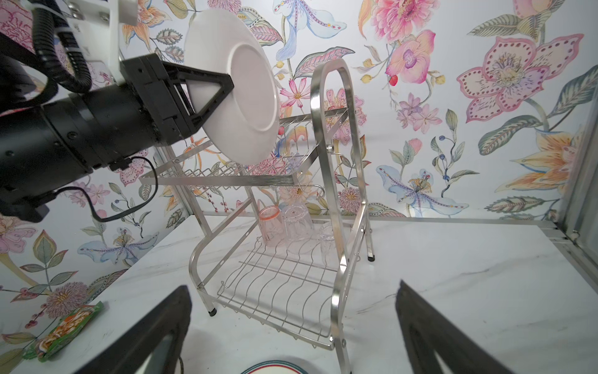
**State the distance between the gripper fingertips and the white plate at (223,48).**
265 mm

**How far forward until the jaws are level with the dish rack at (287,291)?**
256 mm

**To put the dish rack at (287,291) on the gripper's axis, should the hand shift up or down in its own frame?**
down

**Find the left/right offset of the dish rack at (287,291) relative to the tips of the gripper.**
left: 4 mm

